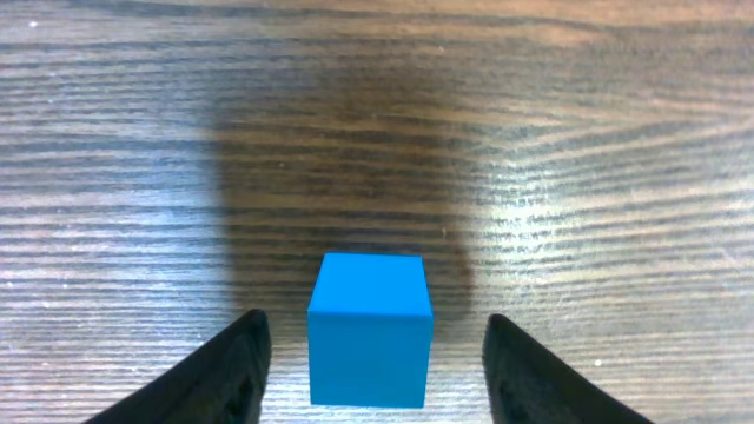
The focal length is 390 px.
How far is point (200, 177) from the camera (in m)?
0.095
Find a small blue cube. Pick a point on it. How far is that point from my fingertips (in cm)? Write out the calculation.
Where the fingertips would meet: pixel (379, 330), depth: about 9.8 cm
Small blue cube: pixel (370, 306), depth: about 8.0 cm
Forward = object depth - fingertip depth = 8.0 - 9.8 = -1.8 cm
Right of the fingertips: about -0.2 cm
Down from the fingertips: about -1.0 cm
Total distance = sqrt(forward^2 + right^2 + down^2) = sqrt((-1.8)^2 + (-0.2)^2 + (-1.0)^2) = 2.1 cm
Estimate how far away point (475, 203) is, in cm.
9.7
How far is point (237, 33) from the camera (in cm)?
8.4
